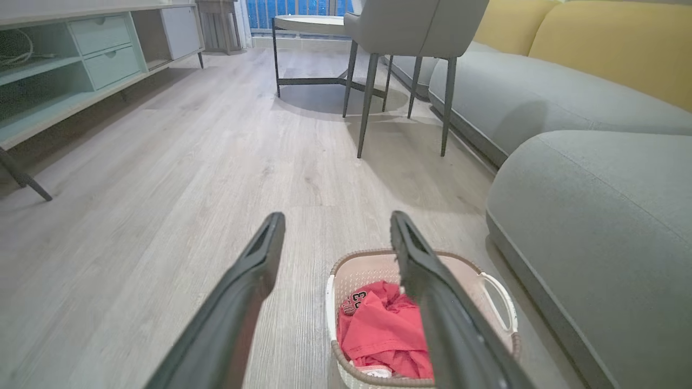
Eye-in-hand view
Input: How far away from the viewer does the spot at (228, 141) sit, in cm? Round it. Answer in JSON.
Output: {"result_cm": 122}
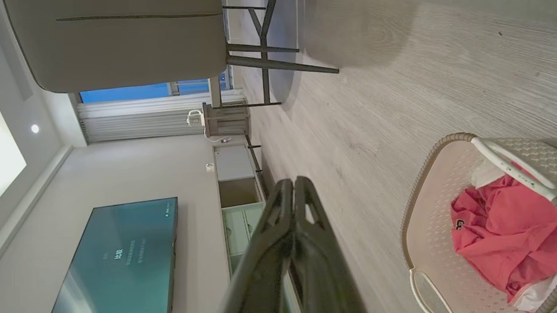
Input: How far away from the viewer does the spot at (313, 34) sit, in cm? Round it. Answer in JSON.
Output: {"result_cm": 124}
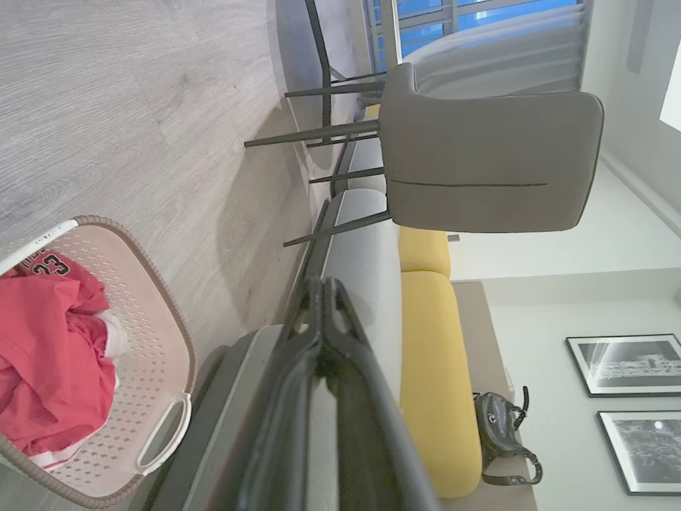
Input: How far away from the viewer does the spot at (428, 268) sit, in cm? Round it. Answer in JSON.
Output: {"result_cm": 227}
